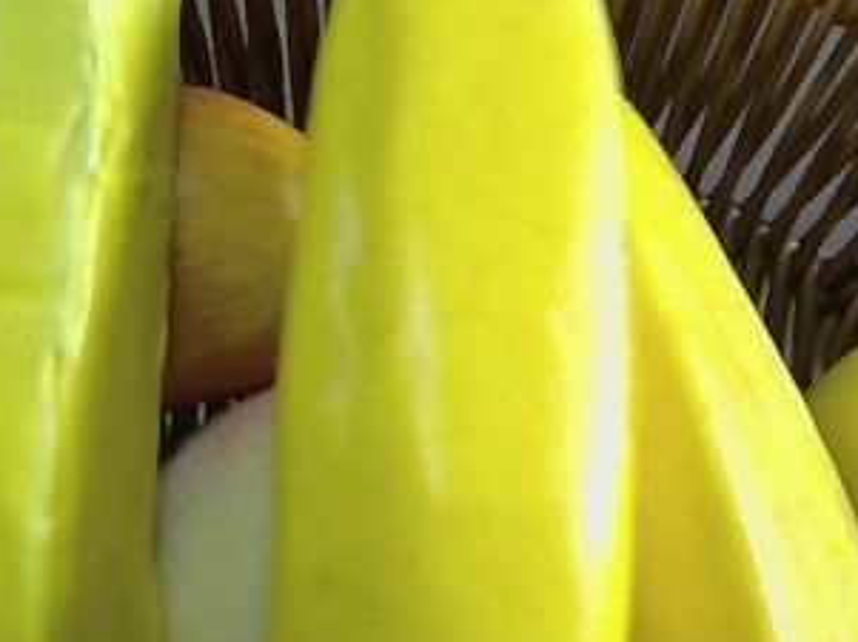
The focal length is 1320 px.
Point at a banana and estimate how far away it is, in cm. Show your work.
Location: (448, 594)
Edge pixels: (281, 388), (623, 397)
Span in the image = sqrt((623 - 281)**2 + (397 - 388)**2) = 342 px
True span ~ 3.2 cm
Distance = focal length * true span / span in the image = 1320 * 3.2 / 342 = 12.4 cm
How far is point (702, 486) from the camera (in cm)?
14.9
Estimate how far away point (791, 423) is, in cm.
15.8
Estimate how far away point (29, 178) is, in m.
0.16
